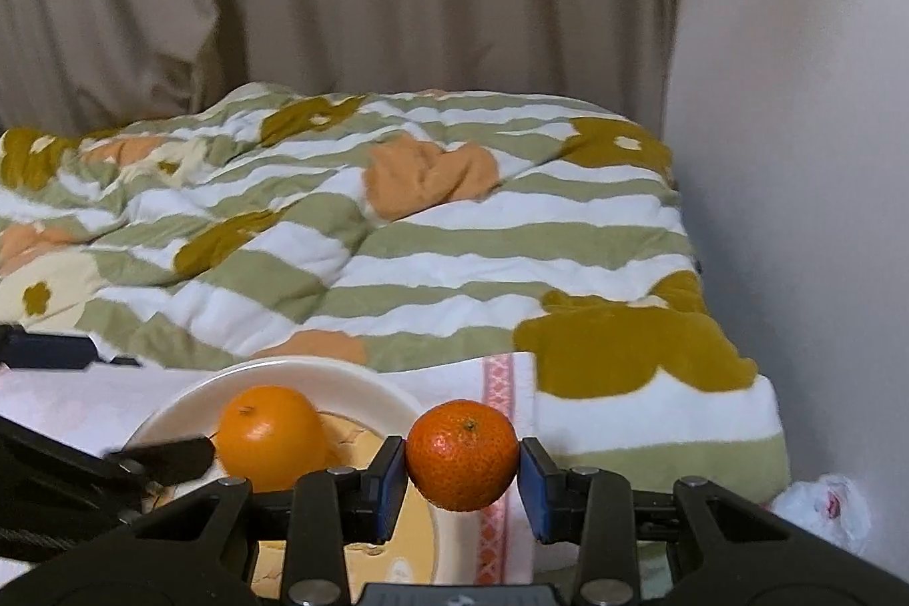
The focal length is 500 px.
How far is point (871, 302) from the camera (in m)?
0.434
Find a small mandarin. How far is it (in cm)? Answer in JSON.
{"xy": [462, 453], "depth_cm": 12.9}
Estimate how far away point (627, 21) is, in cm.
101.6
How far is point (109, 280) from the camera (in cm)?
66.3
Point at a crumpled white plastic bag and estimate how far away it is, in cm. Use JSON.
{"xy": [825, 506], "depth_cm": 44.9}
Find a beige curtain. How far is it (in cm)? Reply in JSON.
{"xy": [319, 6], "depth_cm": 105.2}
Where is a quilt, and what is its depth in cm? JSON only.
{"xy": [384, 253], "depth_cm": 69.8}
